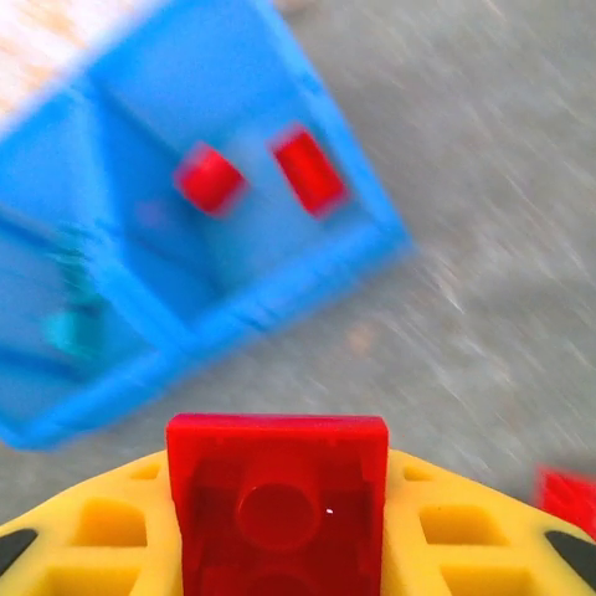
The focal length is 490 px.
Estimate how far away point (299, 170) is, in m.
0.35
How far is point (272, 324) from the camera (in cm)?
31.4
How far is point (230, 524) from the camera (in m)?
0.07
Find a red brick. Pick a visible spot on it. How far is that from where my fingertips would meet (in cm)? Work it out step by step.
Where the fingertips would meet: at (290, 476), depth ~ 9.3 cm
Red brick: at (277, 497), depth ~ 6.5 cm
Forward = object depth - fingertip depth = 6.5 - 9.3 = -2.8 cm
Right of the fingertips ~ -0.2 cm
Down from the fingertips ~ -0.8 cm
Straight-line distance = sqrt(forward**2 + right**2 + down**2) = sqrt((-2.8)**2 + (-0.2)**2 + (-0.8)**2) = 2.9 cm
